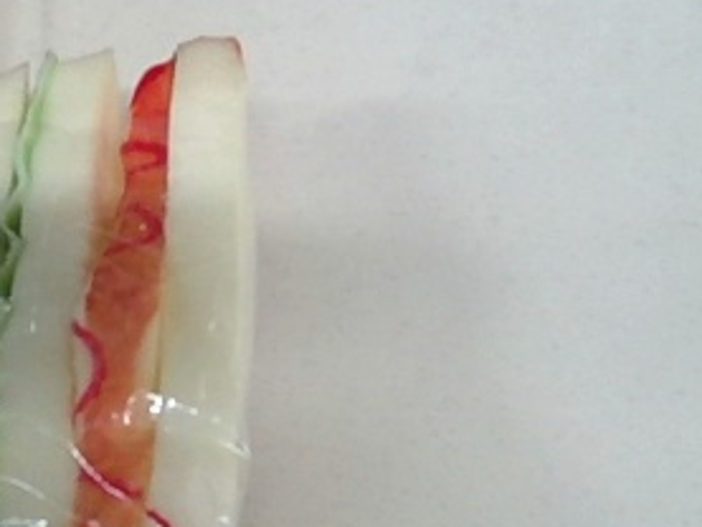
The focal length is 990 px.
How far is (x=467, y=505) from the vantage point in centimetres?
23.3

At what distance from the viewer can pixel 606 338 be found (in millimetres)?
231

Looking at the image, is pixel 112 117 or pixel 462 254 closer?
pixel 112 117

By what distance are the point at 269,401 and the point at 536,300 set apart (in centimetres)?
6.4

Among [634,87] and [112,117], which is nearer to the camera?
[112,117]

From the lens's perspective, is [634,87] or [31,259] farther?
[634,87]

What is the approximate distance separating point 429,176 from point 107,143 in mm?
100

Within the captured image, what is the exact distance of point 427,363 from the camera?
228 millimetres

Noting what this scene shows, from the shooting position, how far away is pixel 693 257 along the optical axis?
0.231 metres

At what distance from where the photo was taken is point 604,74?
22.5cm

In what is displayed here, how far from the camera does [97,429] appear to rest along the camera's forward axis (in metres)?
0.122

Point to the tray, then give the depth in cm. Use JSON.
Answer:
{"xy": [601, 325], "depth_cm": 23.1}

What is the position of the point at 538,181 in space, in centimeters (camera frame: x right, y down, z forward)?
(4.0, -1.8, 22.6)

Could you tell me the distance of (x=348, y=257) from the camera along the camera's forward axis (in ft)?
0.734

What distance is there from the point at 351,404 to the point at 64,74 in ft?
0.363

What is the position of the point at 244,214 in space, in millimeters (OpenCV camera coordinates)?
(-15, -7, 139)

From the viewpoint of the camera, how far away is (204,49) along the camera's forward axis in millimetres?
150

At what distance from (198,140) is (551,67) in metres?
0.109
